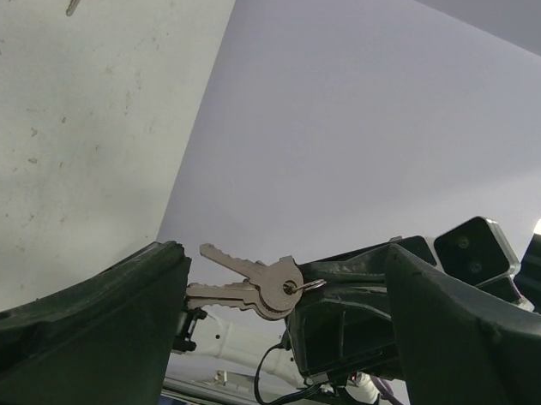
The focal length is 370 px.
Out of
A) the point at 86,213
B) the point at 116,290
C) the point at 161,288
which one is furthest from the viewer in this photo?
the point at 86,213

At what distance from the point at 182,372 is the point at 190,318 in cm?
44.8

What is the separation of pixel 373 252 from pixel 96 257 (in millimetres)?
419

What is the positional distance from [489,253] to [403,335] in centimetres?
15.8

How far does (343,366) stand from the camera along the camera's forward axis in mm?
213

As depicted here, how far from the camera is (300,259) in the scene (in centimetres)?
88.0

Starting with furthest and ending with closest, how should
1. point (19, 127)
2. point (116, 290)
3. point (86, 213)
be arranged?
point (86, 213)
point (19, 127)
point (116, 290)

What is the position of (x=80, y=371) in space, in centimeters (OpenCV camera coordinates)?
(-4.0, 3.6, 8.0)

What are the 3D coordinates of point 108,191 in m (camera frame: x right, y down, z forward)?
(-0.199, -0.014, 0.472)

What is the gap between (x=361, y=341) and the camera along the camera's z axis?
8.12 inches

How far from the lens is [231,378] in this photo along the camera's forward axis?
2.947 feet

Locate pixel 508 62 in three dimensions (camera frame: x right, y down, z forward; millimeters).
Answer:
(587, -346, 871)

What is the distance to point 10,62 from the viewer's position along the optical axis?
0.804 ft

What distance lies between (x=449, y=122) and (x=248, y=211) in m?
0.535

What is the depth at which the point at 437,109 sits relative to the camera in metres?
0.874

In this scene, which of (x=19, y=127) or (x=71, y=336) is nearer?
(x=71, y=336)

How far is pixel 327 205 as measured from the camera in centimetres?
87.6

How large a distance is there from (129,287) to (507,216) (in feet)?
3.365

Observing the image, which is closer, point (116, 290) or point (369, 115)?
point (116, 290)

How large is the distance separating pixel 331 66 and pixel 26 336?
883 mm

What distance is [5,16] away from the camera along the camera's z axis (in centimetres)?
23.0

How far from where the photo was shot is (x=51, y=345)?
0.235 ft
